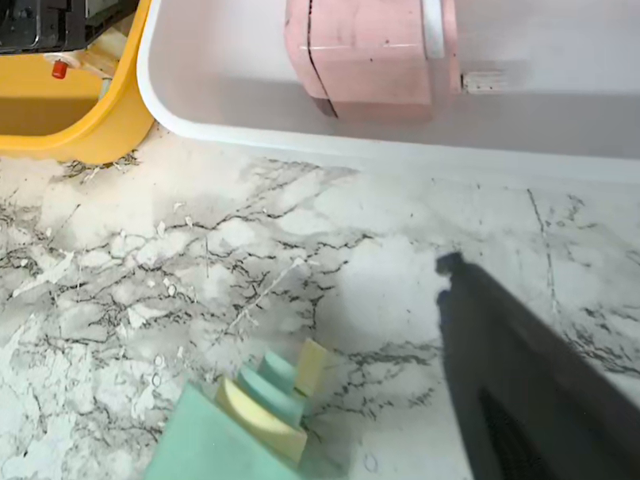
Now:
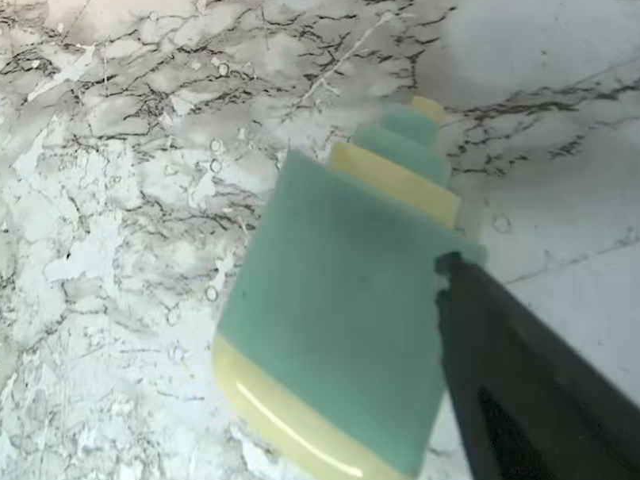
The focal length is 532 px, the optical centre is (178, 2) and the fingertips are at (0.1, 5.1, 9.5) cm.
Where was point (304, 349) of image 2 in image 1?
out of view
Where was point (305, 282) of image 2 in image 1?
out of view
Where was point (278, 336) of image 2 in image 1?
out of view
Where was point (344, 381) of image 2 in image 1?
out of view
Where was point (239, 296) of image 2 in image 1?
out of view
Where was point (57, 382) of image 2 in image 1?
out of view
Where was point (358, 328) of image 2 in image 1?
out of view
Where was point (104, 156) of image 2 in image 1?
[68, 359]
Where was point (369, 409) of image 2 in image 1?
out of view
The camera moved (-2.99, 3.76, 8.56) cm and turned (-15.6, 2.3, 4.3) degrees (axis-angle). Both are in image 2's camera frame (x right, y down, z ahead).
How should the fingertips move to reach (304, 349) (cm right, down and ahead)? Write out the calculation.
Match in image 1: out of view, so can't triangulate
Estimated depth ≈ 13.3 cm
Right of the camera ≈ 3.2 cm
Down from the camera ≈ 8.1 cm
Offset = (right, down, depth) - fingertips = (3.2, 8.1, 13.3) - (0.1, 5.1, 9.5) = (3.1, 3.0, 3.8) cm
Between the fingers? no
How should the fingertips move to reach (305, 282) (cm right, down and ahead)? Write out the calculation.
Match in image 1: out of view, so can't triangulate
Estimated depth ≈ 13.6 cm
Right of the camera ≈ 3.3 cm
Down from the camera ≈ 6.7 cm
Offset = (right, down, depth) - fingertips = (3.3, 6.7, 13.6) - (0.1, 5.1, 9.5) = (3.2, 1.6, 4.1) cm
Between the fingers? no
